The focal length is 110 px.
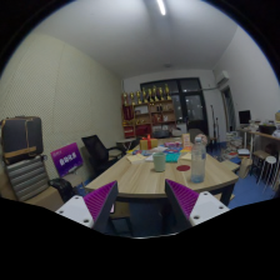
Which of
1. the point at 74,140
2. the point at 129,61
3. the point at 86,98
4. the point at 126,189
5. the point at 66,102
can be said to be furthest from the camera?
the point at 129,61

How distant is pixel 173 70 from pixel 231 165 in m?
3.879

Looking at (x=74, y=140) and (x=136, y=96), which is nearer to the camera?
(x=74, y=140)

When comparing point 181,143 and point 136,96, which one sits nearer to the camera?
point 181,143

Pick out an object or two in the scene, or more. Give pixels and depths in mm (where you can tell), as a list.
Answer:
- bench (150, 183): 514 mm
- teal cup (159, 160): 630 mm
- clear bottle (198, 160)

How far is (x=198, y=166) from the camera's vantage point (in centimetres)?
40.3

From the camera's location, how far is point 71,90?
1608mm

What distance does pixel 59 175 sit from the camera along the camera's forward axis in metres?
1.230

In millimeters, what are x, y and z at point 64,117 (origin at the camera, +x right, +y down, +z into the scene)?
(-1301, -384, 1497)

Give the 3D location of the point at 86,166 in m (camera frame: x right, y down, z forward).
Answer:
(-1.101, 0.562, 1.994)

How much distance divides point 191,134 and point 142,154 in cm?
224.4

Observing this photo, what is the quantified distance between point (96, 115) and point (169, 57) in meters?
2.716

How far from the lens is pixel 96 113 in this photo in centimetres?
244.8

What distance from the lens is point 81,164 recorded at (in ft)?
5.908

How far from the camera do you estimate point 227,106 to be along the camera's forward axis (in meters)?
3.136

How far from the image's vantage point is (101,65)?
98.81 inches

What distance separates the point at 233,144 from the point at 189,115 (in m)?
2.091

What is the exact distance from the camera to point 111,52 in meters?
2.067
